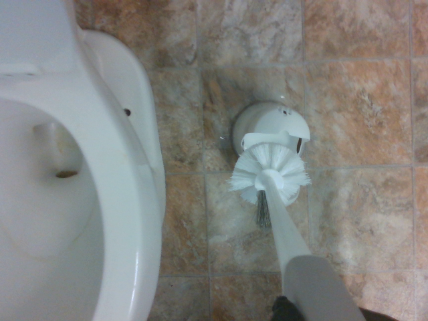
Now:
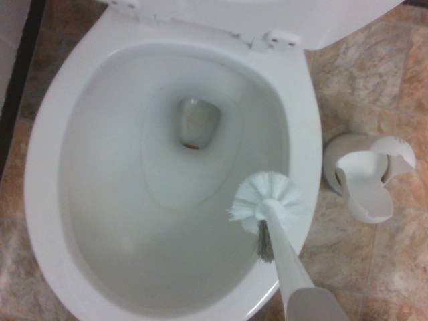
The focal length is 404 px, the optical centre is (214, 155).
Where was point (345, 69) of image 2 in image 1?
[234, 29]
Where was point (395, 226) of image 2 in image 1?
[328, 192]
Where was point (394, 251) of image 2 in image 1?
[333, 219]
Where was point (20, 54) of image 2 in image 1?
out of view
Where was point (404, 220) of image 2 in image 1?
[337, 184]
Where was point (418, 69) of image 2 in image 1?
[319, 4]
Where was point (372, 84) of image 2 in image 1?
[270, 38]
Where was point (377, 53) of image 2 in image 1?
[267, 0]
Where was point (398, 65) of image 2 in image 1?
[296, 7]
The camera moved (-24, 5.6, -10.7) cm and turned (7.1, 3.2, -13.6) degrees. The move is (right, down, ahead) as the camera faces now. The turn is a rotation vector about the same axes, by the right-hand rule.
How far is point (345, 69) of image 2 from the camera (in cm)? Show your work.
In image 1: (234, 29)
Lens distortion: small
Corrected for the turn = (234, 29) rotated by (-7.1, -3.2, 13.6) degrees = (234, 87)
Shift in x = 234 − 345 = -111 px
Pixels from centre = 234 − 214 = 20 px
Depth = (focal length × move right − pixels from centre × move ahead) / shift = (404 × (-24) − 20 × (-10.7)) / (-111) = (-9696 − (-214)) / (-111) = -9482 / (-111) = 85.4 cm
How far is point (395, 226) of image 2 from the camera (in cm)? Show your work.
In image 1: (328, 192)
Lens distortion: small
Corrected for the turn = (328, 192) rotated by (-7.1, -3.2, 13.6) degrees = (289, 266)
Shift in x = 289 − 395 = -106 px
Pixels from centre = 289 − 214 = 75 px
Depth = (focal length × move right − pixels from centre × move ahead) / shift = (404 × (-24) − 75 × (-10.7)) / (-106) = (-9696 − (-802.5)) / (-106) = -8893.5 / (-106) = 83.9 cm
